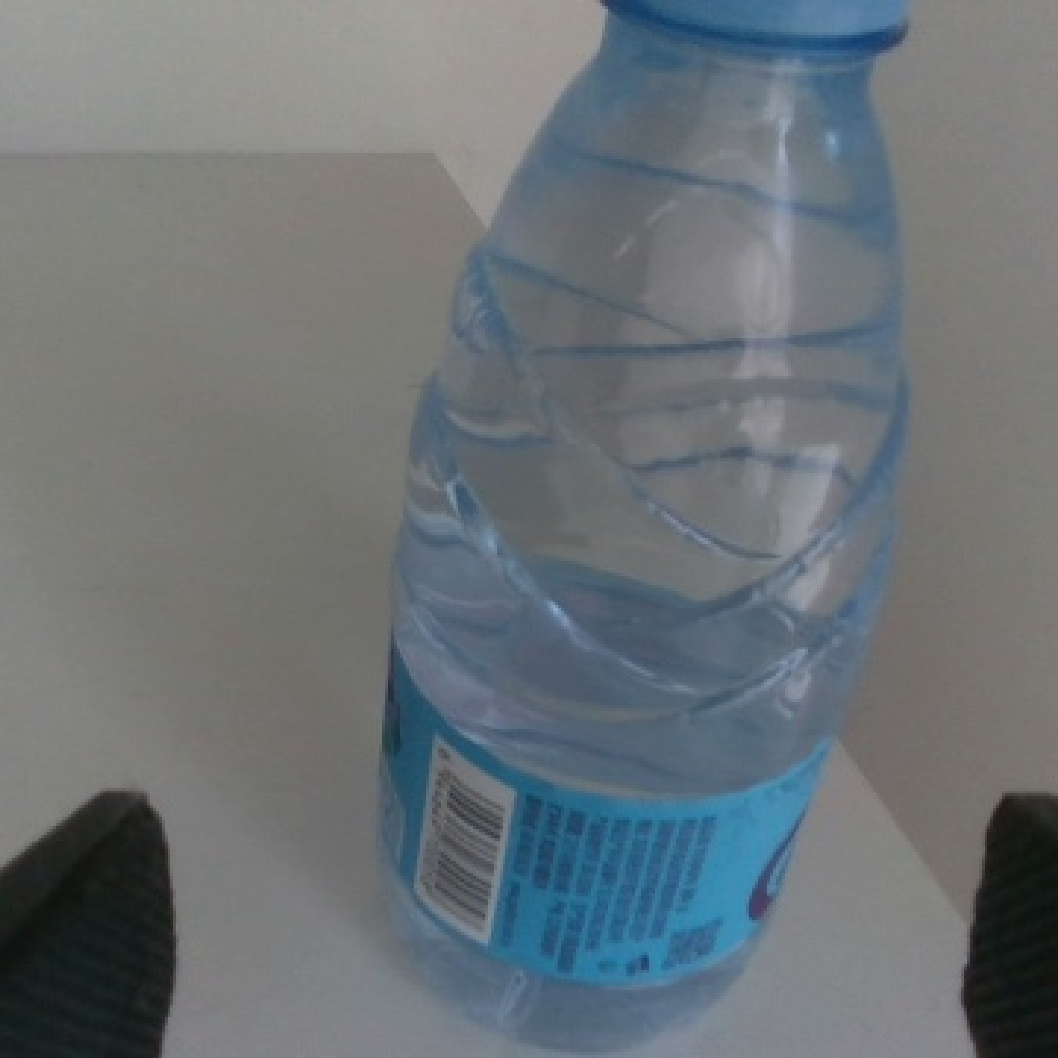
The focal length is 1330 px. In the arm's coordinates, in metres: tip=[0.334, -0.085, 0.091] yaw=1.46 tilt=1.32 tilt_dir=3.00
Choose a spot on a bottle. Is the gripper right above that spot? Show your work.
Bottle: pixel (618, 665)
Where the gripper would land: below the picture
Error right in the picture: about 0.008 m
Error up in the picture: about 0.044 m
Picture right, in the arm's axes = (cos(yaw), sin(yaw)) = (cos(1.46), sin(1.46)) = (0.111, 0.994)
Picture up, in the arm's axes = (-sin(yaw), cos(yaw)) = (-0.994, 0.111)
Move = error right * picture right + error up * picture up = 0.008 * (0.111, 0.994) + 0.044 * (-0.994, 0.111) = (-0.043, 0.013) m
Target = tip + move = (0.334, -0.085) + (-0.043, 0.013) = (0.291, -0.072) m
Distance to move = sqrt((-0.043)^2 + 0.013^2) = 0.045 m
Lined up (within 0.02 m)? 0.045 >= 0.02, so no
